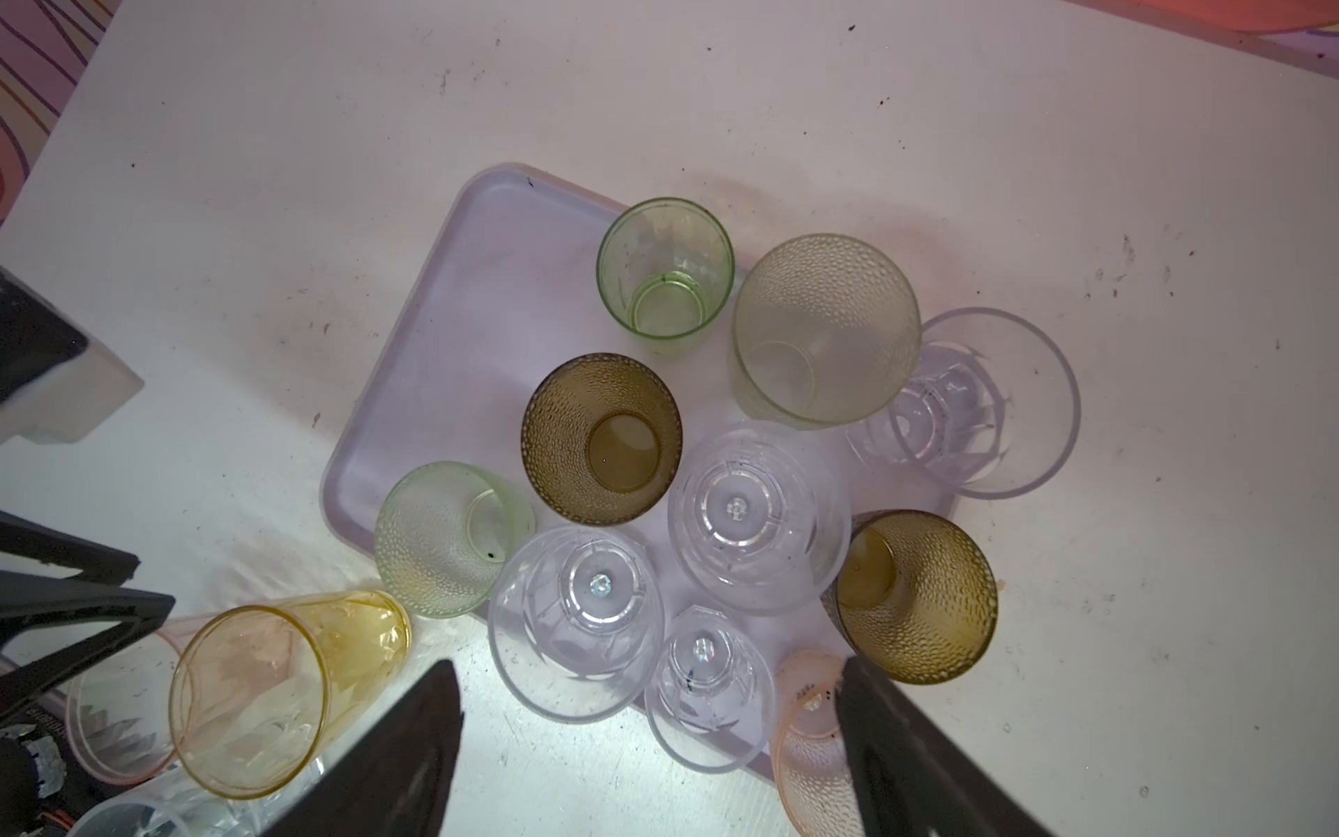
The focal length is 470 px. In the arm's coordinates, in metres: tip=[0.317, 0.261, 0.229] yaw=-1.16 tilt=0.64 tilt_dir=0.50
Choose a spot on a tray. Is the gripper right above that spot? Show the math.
Tray: at (504, 312)
Where the gripper would land: (671, 562)
Error right in the picture ≈ -0.120 m
Error up in the picture ≈ 0.161 m
Picture right, in the arm's axes = (cos(yaw), sin(yaw)) = (cos(-1.16), sin(-1.16)) = (0.399, -0.917)
Picture up, in the arm's axes = (-sin(yaw), cos(yaw)) = (0.917, 0.399)
Move = error right * picture right + error up * picture up = -0.120 * (0.399, -0.917) + 0.161 * (0.917, 0.399) = (0.100, 0.174) m
Target = tip + move = (0.317, 0.261) + (0.100, 0.174) = (0.417, 0.435) m
Distance to move = sqrt(0.100^2 + 0.174^2) = 0.201 m
Lined up (within 0.02 m)? 0.201 >= 0.02, so no
